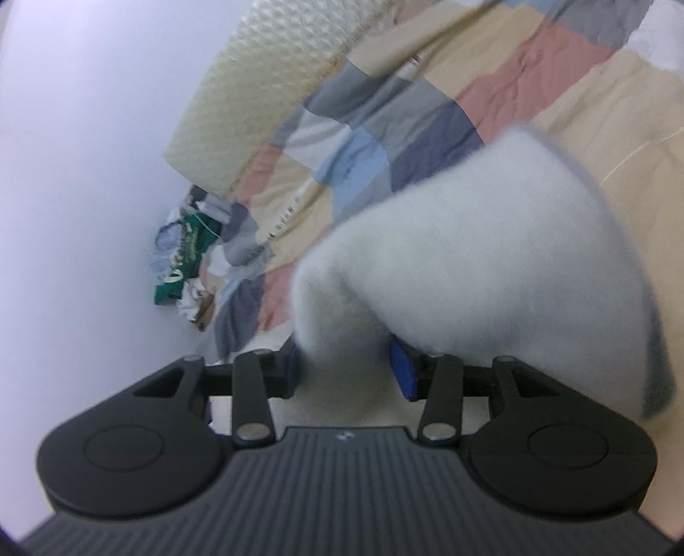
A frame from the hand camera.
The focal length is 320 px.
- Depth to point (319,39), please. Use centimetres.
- 89.4 cm
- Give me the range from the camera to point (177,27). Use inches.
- 34.1 in
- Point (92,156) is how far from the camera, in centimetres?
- 121.6 cm
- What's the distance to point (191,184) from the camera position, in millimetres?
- 1400 mm
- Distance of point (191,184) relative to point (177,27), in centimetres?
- 78.1 cm
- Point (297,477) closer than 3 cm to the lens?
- no
